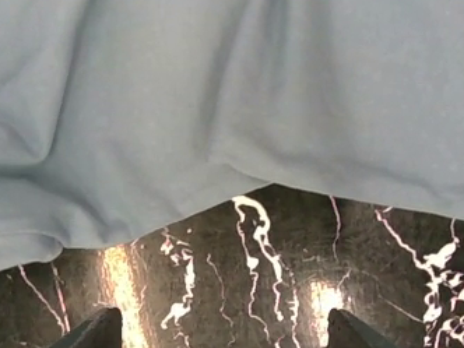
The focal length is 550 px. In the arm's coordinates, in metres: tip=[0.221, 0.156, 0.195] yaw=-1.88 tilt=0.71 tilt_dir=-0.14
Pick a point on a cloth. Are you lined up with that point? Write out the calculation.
Cloth: at (16, 87)
Going straight down, the gripper lands at: (269, 233)
Gap right in the picture ≈ -0.151 m
Gap up in the picture ≈ 0.089 m
Picture right, in the arm's axes = (cos(yaw), sin(yaw)) = (cos(-1.88), sin(-1.88)) = (-0.304, -0.953)
Picture up, in the arm's axes = (-sin(yaw), cos(yaw)) = (0.953, -0.304)
Move = gap right × picture right + gap up × picture up = -0.151 × (-0.304, -0.953) + 0.089 × (0.953, -0.304) = (0.131, 0.117) m
New position = tip + move = (0.221, 0.156) + (0.131, 0.117) = (0.352, 0.273) m
Distance to move = √(0.131² + 0.117²) = 0.176 m
Lined up (within 0.02 m)? 0.176 ≥ 0.02, so no
